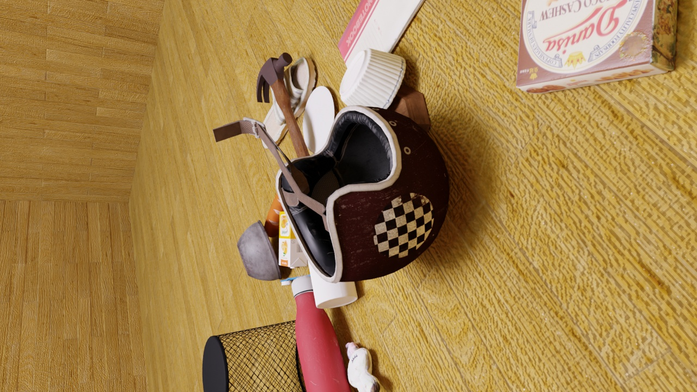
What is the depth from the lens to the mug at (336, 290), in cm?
90.1
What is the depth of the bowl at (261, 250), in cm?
113.7
